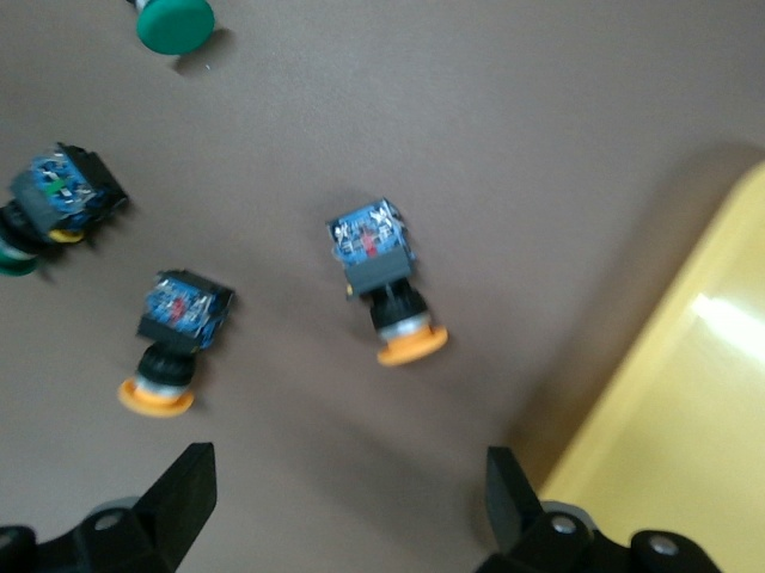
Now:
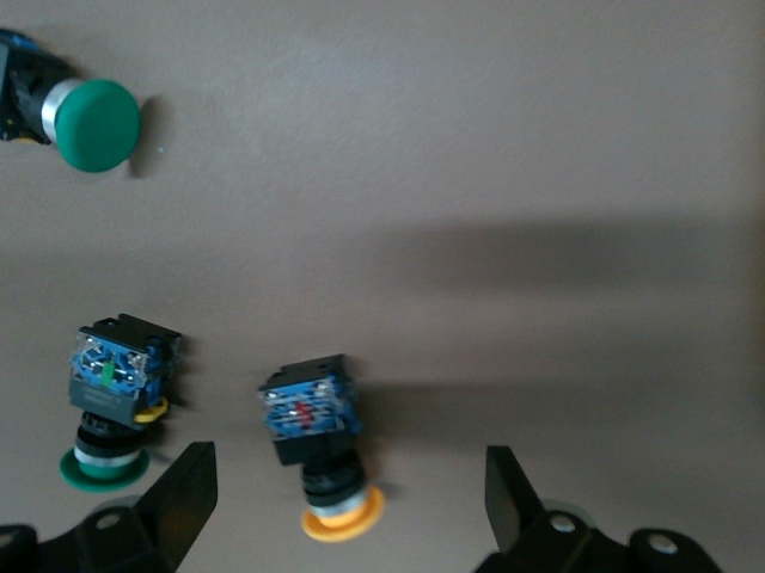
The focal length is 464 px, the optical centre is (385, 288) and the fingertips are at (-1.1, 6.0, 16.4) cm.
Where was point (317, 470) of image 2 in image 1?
[162, 351]
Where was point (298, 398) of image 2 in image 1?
[181, 296]
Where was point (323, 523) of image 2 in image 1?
[137, 394]
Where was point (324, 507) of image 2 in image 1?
[146, 381]
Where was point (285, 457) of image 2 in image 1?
[142, 330]
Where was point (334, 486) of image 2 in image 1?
[163, 370]
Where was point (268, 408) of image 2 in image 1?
[153, 291]
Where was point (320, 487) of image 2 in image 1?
[153, 366]
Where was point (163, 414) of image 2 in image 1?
[72, 243]
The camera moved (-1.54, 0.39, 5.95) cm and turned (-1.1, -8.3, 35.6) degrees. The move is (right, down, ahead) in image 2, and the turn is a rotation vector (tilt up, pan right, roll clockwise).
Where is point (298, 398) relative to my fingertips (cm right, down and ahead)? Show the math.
In image 1: (181, 296)
Lens distortion: small
Corrected for the turn = (181, 296) rotated by (1.1, 8.3, -35.6) degrees = (291, 379)
Disparity in y = 379 − 398 = -19 px
Pixels from centre = 379 − 288 = 91 px
Depth = (focal length × move down − pixels from centre × move ahead) / disparity = (464 × 0.39 − 91 × 5.95) / (-19) = (180.96 − 541.45) / (-19) = -360.49 / (-19) = 19.0 cm
Right of the camera = (x − centre x) × depth / focal length = (298 − 385) × 19.0 / 464 = -3.6 cm
Down from the camera = (y − centre y) × depth / focal length = (398 − 288) × 19.0 / 464 = 4.5 cm
From the fingertips = (right, down, depth) − fingertips = (-3.6, 4.5, 19.0) − (-1.1, 6.0, 16.4) = (-2.5, -1.5, 2.6) cm
Between the fingers? no
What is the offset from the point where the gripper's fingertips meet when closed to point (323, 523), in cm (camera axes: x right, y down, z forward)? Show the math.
In image 1: (137, 394)
Lens distortion: small
Corrected for the turn = (137, 394) rotated by (1.1, 8.3, -35.6) degrees = (312, 478)
Disparity in y = 478 − 523 = -45 px
Pixels from centre = 478 − 288 = 190 px
Depth = (focal length × move down − pixels from centre × move ahead) / disparity = (464 × 0.39 − 190 × 5.95) / (-45) = (180.96 − 1130.5) / (-45) = -949.54 / (-45) = 21.1 cm
Right of the camera = (x − centre x) × depth / focal length = (323 − 385) × 21.1 / 464 = -2.8 cm
Down from the camera = (y − centre y) × depth / focal length = (523 − 288) × 21.1 / 464 = 10.7 cm
From the fingertips = (right, down, depth) − fingertips = (-2.8, 10.7, 21.1) − (-1.1, 6.0, 16.4) = (-1.7, 4.7, 4.7) cm
Between the fingers? no
